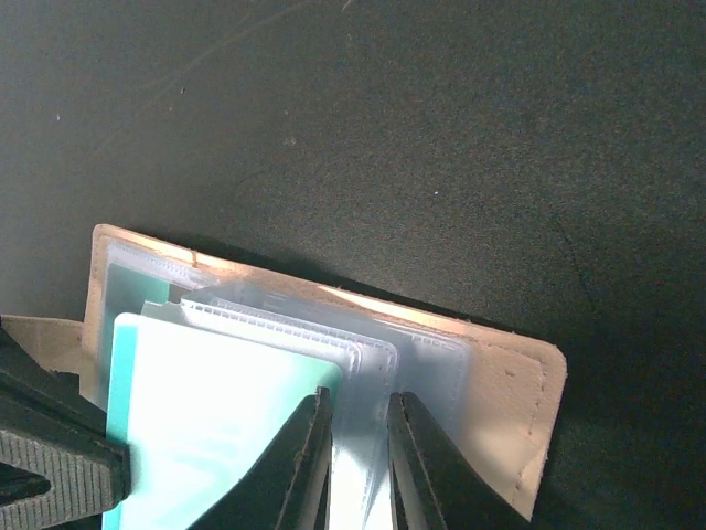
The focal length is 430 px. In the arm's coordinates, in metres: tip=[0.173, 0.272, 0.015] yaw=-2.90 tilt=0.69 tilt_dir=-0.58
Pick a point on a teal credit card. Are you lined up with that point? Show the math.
Teal credit card: at (200, 400)
Going straight down, the gripper lands at: (361, 416)
Offset right in the image ≈ -0.034 m
Offset up in the image ≈ 0.003 m
Image right, in the arm's axes = (cos(yaw), sin(yaw)) = (cos(-2.90), sin(-2.90)) = (-0.971, -0.239)
Image up, in the arm's axes = (-sin(yaw), cos(yaw)) = (0.239, -0.971)
Move = offset right × image right + offset up × image up = -0.034 × (-0.971, -0.239) + 0.003 × (0.239, -0.971) = (0.034, 0.005) m
Goal = tip + move = (0.173, 0.272) + (0.034, 0.005) = (0.207, 0.277) m
Length of the move = √(0.034² + 0.005²) = 0.034 m
Lined up (within 0.02 m)? 0.034 ≥ 0.02, so no
